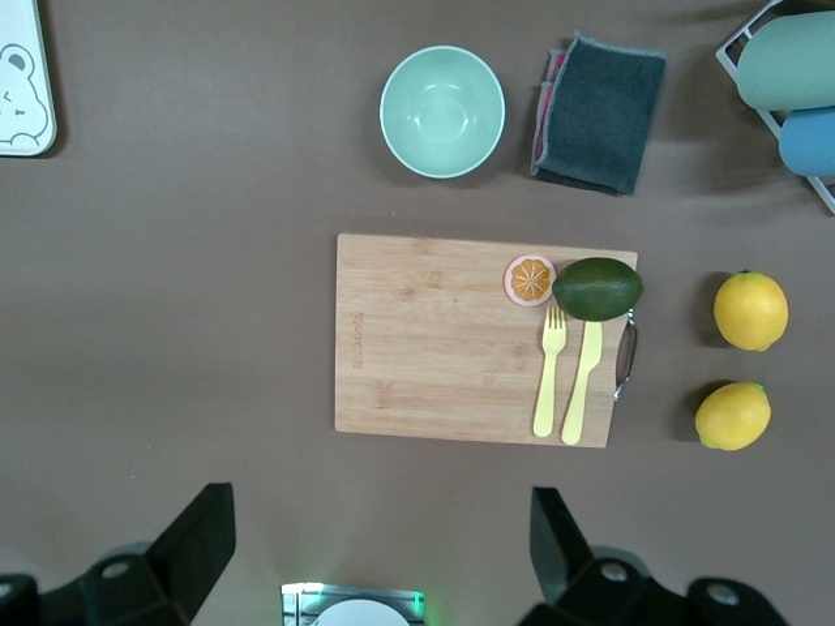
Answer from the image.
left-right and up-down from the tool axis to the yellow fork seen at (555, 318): right 0.163 m, up 0.010 m
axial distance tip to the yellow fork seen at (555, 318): 0.398 m
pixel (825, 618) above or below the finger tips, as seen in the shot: below
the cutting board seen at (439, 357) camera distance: 0.583 m
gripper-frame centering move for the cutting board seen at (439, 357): right 0.036 m, down 0.038 m
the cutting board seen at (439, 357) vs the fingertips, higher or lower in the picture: higher
